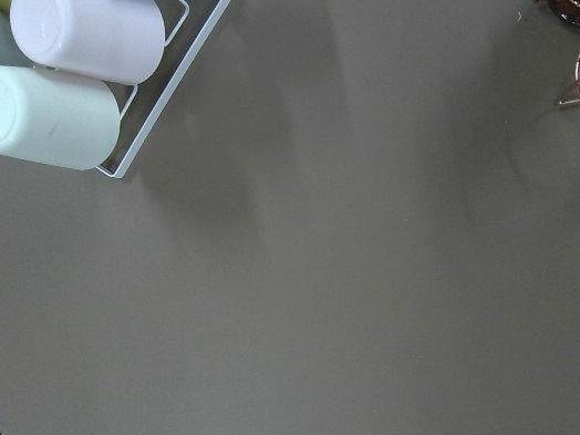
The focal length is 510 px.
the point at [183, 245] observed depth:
488 millimeters
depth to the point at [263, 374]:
468 millimeters
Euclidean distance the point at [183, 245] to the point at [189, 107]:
129 millimeters
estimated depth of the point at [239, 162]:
480 millimeters
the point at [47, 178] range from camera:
519 millimeters
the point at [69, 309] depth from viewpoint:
509 millimeters
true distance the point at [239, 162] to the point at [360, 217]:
123 millimeters
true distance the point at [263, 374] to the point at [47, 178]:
287 millimeters
